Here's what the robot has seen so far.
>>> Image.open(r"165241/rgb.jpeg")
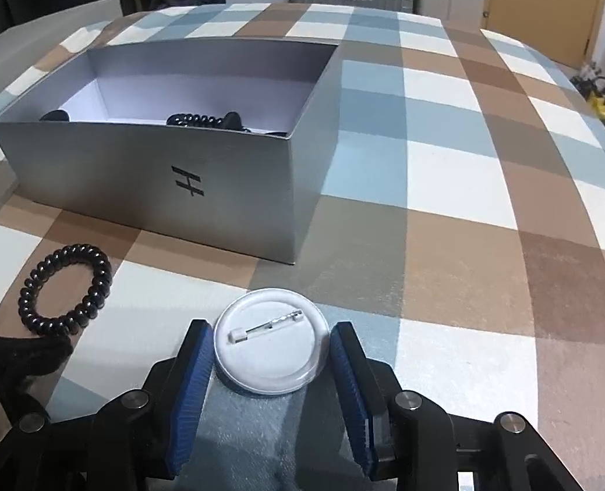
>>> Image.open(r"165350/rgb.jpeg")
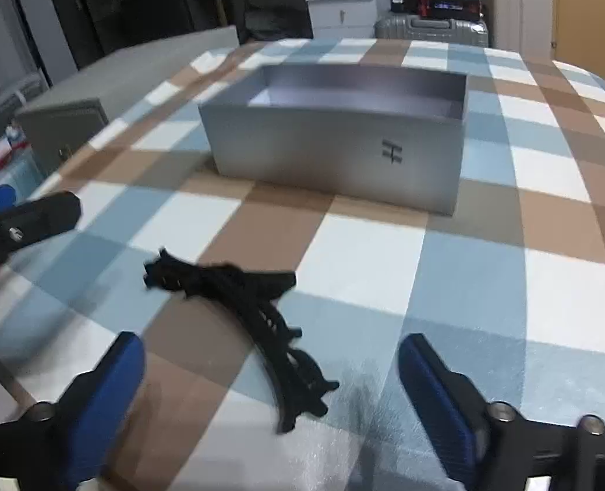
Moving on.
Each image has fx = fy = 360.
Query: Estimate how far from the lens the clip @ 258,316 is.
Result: 16.5 centimeters
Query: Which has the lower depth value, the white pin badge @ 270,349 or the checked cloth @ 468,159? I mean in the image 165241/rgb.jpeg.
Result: the white pin badge
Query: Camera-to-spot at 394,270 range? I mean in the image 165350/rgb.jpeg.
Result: 19.1 centimeters
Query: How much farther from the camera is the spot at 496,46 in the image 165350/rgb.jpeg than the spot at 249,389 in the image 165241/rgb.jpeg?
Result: 111.7 centimeters
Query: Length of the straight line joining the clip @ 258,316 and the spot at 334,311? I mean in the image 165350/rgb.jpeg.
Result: 3.9 centimeters
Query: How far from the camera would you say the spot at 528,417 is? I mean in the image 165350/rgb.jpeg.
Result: 12.0 centimeters
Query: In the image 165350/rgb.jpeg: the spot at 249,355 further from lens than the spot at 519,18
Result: no
